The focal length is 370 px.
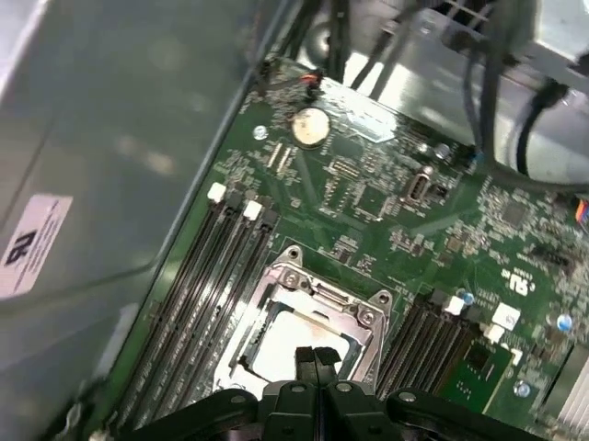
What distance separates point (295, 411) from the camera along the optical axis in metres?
0.097

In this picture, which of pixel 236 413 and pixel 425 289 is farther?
pixel 425 289

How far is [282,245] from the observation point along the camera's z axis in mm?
204

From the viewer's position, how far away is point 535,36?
4.69 inches

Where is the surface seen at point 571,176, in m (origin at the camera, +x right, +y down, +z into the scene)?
(0.165, -0.028, 0.214)

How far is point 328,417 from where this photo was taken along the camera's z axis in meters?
0.109

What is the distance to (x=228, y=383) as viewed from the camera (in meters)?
0.203

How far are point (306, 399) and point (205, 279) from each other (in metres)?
0.112

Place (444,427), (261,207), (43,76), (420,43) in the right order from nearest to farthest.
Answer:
(43,76), (444,427), (261,207), (420,43)

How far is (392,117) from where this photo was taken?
0.661ft

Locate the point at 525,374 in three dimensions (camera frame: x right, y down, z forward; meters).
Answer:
(0.131, 0.084, 0.203)

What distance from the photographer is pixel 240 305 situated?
20.3 centimetres

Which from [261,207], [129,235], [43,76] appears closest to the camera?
[43,76]

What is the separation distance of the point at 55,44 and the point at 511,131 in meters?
0.227

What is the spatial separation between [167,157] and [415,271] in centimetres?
14.2

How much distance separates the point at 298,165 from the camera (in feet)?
0.665

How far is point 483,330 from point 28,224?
0.201 metres

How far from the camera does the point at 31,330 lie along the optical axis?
114mm

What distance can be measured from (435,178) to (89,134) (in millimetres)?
170

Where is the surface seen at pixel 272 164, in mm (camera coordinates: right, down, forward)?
(-11, -33, 203)

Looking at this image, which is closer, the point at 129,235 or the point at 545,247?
the point at 129,235

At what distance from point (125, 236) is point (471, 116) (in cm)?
19.8

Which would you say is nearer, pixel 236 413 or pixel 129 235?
pixel 236 413
